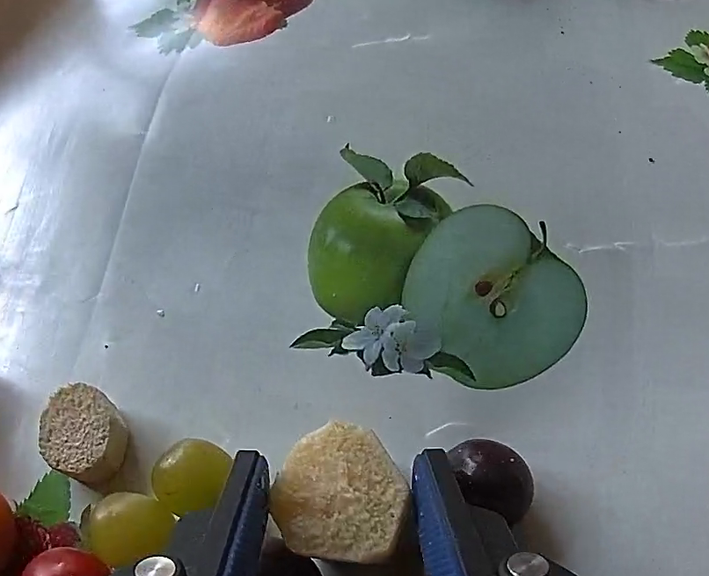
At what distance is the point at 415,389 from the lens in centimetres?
15.5

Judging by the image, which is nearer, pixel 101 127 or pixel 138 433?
pixel 138 433

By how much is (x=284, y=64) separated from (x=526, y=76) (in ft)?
0.33

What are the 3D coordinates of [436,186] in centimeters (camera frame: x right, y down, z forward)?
(2.8, -3.5, 18.2)

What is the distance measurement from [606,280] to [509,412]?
0.05 metres

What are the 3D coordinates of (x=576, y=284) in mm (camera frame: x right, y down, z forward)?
(70, -2, 160)

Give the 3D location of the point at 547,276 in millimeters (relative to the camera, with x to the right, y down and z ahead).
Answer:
(61, -4, 163)

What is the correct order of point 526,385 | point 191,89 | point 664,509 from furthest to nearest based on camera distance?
point 191,89 → point 526,385 → point 664,509

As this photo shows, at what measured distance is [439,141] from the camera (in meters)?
0.19

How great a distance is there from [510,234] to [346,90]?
0.09 m

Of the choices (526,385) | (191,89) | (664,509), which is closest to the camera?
(664,509)

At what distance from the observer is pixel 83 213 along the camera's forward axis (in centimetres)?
21.0

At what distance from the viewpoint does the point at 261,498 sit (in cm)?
10.6

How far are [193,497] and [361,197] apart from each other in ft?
0.36

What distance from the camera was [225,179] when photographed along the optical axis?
0.20 meters

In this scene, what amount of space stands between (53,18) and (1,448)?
0.880 feet

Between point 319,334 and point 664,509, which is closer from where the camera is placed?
point 664,509

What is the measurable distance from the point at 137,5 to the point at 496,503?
298mm

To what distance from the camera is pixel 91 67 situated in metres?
0.25

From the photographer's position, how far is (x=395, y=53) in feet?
0.70

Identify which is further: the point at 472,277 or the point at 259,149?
the point at 259,149

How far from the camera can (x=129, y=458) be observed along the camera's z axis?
0.518ft

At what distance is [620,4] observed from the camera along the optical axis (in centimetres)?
21.8
